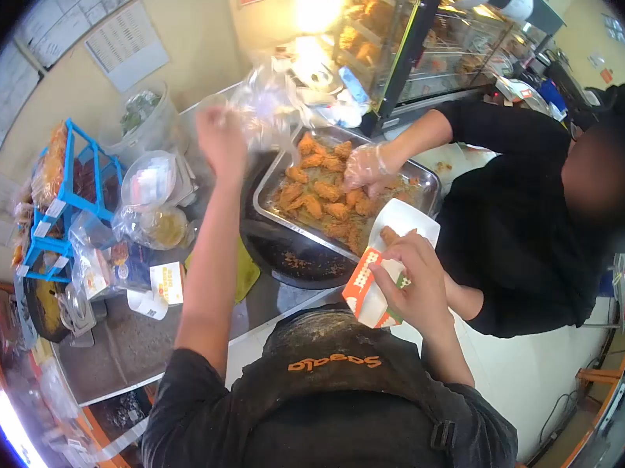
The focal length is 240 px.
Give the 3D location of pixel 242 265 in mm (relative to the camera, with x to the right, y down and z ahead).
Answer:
(-172, 77, 575)

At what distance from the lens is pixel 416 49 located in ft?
1.172

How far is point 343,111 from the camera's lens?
569mm

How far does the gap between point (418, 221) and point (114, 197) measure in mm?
937

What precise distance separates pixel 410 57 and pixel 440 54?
0.339 metres

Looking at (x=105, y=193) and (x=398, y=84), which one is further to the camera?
(x=105, y=193)

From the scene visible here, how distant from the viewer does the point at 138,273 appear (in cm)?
53.1

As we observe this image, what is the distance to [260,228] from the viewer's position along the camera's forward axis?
52.6 centimetres

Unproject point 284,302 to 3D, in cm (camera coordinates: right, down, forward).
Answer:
(-7.3, 17.6, 59.7)

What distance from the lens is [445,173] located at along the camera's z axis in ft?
2.243

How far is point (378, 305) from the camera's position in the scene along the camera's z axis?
34.4 centimetres

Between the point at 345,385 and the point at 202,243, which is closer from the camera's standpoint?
the point at 345,385

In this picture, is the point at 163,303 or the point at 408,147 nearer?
the point at 408,147

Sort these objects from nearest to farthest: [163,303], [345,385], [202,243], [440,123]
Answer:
[345,385], [202,243], [440,123], [163,303]

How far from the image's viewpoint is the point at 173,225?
1.581ft

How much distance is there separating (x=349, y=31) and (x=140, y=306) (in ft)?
3.202

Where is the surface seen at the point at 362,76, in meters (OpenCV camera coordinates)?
(0.142, -0.469, 0.589)

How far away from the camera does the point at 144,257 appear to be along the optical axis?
0.560 meters

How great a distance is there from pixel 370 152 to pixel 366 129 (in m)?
0.244

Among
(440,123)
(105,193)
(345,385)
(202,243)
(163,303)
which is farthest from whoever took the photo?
(105,193)

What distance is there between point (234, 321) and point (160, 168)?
0.453 meters

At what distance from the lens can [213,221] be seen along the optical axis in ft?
1.084

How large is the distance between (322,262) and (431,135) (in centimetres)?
38.2
